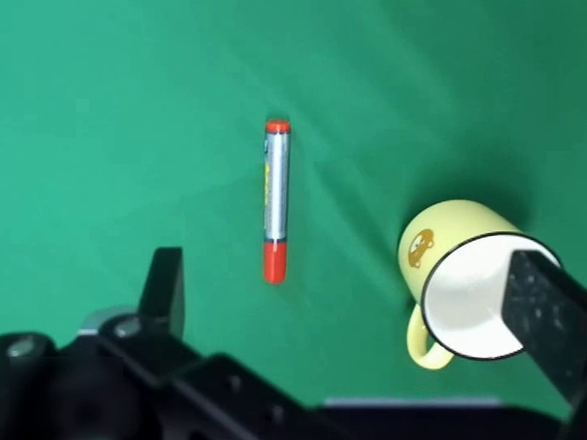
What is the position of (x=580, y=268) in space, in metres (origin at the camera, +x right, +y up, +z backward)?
(0.229, -0.038, -0.510)

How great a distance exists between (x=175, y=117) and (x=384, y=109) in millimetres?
153

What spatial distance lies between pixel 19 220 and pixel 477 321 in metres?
0.352

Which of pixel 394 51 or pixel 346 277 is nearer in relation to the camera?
pixel 394 51

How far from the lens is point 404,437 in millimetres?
92

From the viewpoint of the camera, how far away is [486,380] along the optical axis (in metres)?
0.543

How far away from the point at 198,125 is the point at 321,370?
0.775ft

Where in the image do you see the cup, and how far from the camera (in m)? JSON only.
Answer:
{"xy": [464, 282], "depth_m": 0.458}

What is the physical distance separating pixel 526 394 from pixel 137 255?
360mm

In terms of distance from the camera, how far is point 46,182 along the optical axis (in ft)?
1.440

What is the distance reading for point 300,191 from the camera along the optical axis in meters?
0.462

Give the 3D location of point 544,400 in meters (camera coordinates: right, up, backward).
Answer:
(0.219, -0.159, -0.558)

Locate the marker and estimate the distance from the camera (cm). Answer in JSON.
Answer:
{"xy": [275, 200], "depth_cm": 45.0}

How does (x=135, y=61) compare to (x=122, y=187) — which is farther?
(x=122, y=187)

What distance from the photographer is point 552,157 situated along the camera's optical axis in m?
0.472

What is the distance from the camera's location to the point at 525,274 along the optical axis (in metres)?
0.156

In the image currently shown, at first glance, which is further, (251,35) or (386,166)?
(386,166)

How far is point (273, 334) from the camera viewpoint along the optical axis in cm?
50.5

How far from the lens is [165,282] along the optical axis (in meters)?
0.134
